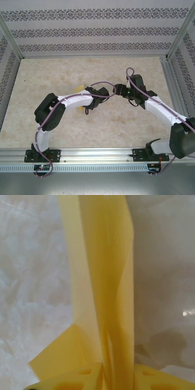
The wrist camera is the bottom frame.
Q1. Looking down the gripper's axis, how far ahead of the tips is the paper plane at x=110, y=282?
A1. 6.2 centimetres.

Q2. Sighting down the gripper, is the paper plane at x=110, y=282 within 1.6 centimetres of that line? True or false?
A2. False.

